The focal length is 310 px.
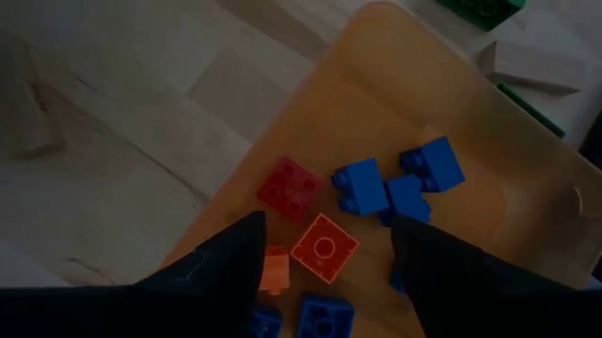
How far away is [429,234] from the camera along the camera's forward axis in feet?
0.28

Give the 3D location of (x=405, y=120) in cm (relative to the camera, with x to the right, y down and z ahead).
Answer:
(7.6, -3.7, 22.6)

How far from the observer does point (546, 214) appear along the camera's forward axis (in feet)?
0.70

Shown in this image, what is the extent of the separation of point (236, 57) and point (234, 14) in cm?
3.2

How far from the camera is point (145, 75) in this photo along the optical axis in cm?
20.4

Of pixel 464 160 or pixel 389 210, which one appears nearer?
pixel 389 210

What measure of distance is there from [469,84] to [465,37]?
0.09 metres

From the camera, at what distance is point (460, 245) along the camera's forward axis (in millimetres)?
77

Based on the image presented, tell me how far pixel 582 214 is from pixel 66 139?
33.1 cm

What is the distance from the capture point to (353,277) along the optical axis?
0.21 m

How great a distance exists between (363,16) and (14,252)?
0.25 meters

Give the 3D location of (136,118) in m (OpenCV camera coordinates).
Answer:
(-0.111, -0.034, 0.202)

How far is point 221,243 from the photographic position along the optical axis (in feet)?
0.25

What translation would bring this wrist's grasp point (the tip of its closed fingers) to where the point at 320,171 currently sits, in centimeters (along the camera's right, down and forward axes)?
(0.1, -1.8, 10.6)

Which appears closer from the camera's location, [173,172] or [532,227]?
[173,172]

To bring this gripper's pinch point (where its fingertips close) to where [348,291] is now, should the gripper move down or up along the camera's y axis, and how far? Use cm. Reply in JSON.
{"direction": "down", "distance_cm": 6.6}

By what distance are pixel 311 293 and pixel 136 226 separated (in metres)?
0.12

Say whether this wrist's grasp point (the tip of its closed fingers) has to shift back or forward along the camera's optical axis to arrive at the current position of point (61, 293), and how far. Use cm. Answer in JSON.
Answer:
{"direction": "back", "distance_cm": 7.4}

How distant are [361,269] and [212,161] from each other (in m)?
0.13

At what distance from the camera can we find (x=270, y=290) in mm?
179

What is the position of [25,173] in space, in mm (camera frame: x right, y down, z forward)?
(-175, 2, 190)

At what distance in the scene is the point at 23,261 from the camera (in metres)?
0.19

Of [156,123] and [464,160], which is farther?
[464,160]

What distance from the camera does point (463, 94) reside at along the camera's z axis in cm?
18.0

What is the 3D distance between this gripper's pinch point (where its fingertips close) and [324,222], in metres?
0.08
